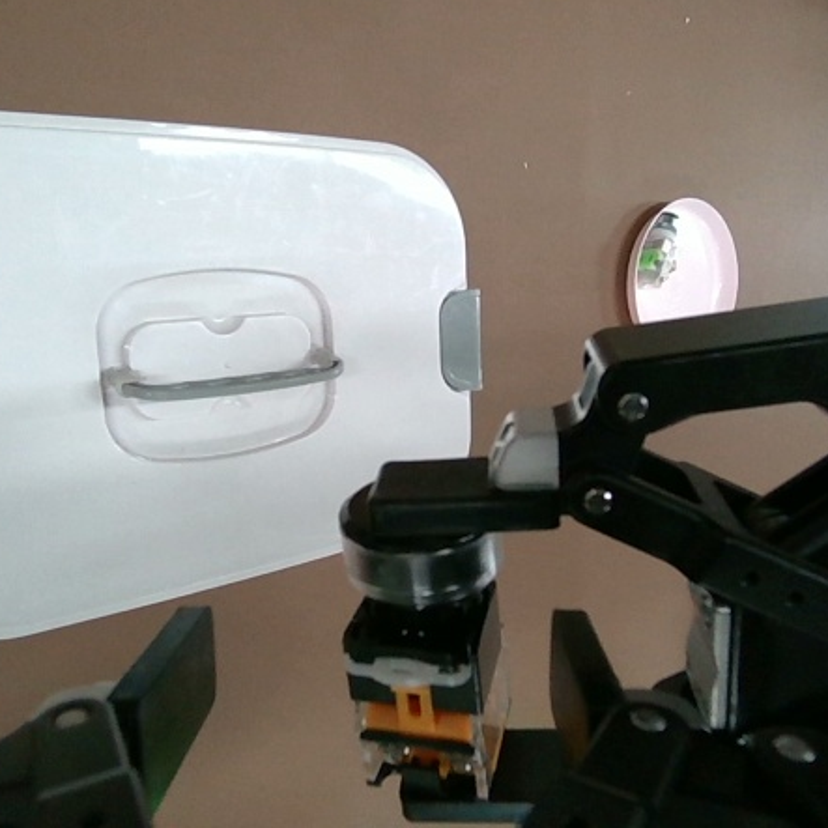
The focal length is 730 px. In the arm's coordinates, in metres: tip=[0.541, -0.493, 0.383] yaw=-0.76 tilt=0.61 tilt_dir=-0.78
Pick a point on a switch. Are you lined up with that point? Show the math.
Switch: at (425, 677)
Where the gripper would land if lowered straight down: (381, 661)
Gap right in the image ≈ -0.002 m
Gap up in the image ≈ 0.005 m (measured in the arm's xy plane; from this camera angle, the point appears below the landing spot)
Image right, in the arm's axes = (cos(yaw), sin(yaw)) = (cos(-0.76), sin(-0.76)) = (0.725, -0.689)
Image up, in the arm's axes = (-sin(yaw), cos(yaw)) = (0.689, 0.725)
Move = gap right × image right + gap up × image up = -0.002 × (0.725, -0.689) + 0.005 × (0.689, 0.725) = (0.002, 0.005) m
Target = tip + move = (0.541, -0.493) + (0.002, 0.005) = (0.543, -0.488) m
Distance to move = √(0.002² + 0.005²) = 0.005 m
Lined up (within 0.02 m)? 0.005 < 0.02, so yes
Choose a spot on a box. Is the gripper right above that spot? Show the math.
Box: at (103, 305)
Where the gripper would land if lowered straight down: (381, 661)
Gap right in the image ≈ -0.009 m
Gap up in the image ≈ 0.085 m
Image right, in the arm's axes = (cos(yaw), sin(yaw)) = (cos(-0.76), sin(-0.76)) = (0.725, -0.689)
Image up, in the arm's axes = (-sin(yaw), cos(yaw)) = (0.689, 0.725)
Move = gap right × image right + gap up × image up = -0.009 × (0.725, -0.689) + 0.085 × (0.689, 0.725) = (0.052, 0.068) m
Target = tip + move = (0.541, -0.493) + (0.052, 0.068) = (0.593, -0.425) m
Distance to move = √(0.052² + 0.068²) = 0.086 m
Lined up (within 0.02 m)? 0.086 ≥ 0.02, so no
